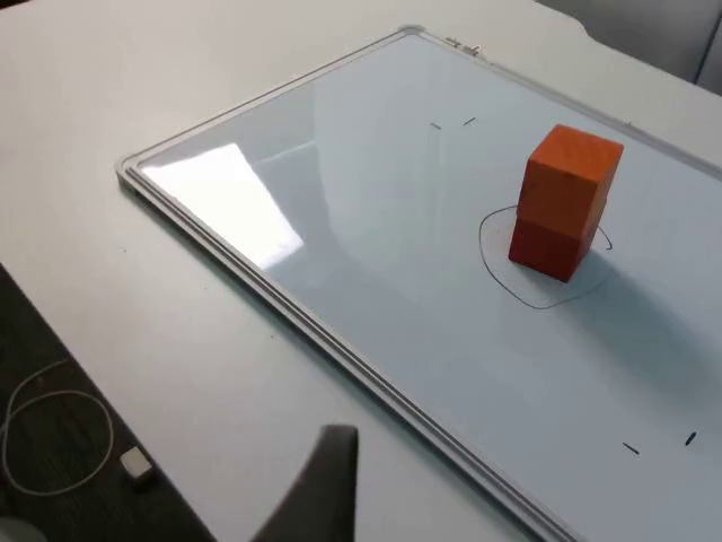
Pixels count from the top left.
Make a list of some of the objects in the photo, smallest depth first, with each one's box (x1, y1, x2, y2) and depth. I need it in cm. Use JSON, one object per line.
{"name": "orange block", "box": [509, 125, 624, 281], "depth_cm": 46.1}
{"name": "red block", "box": [509, 218, 595, 282], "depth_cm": 51.2}
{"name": "whiteboard", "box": [118, 30, 722, 542], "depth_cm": 59.7}

